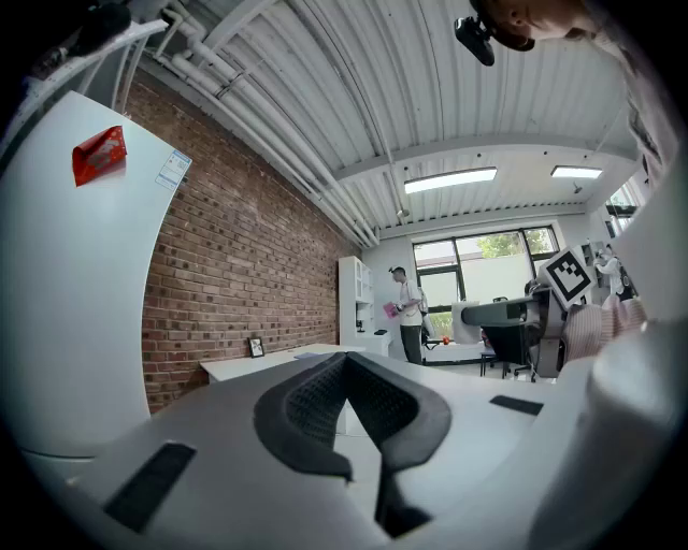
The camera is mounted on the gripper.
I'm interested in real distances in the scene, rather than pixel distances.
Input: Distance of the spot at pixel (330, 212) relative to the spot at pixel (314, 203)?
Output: approx 9.9 inches
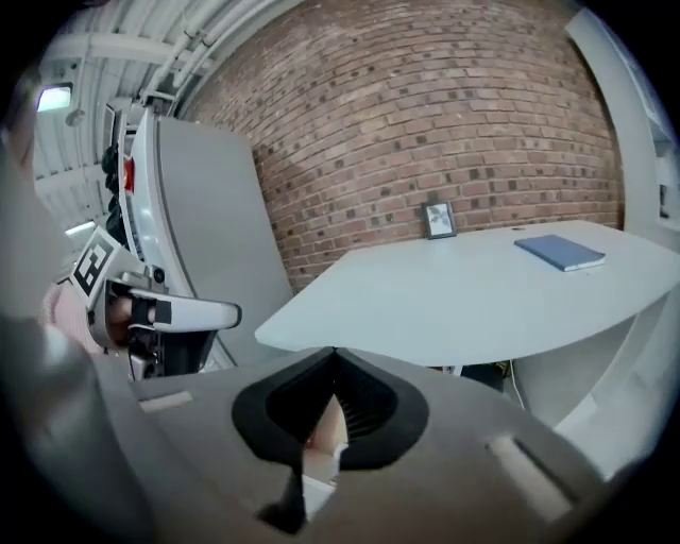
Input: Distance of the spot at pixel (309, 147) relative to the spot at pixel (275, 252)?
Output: approx 22.3 inches
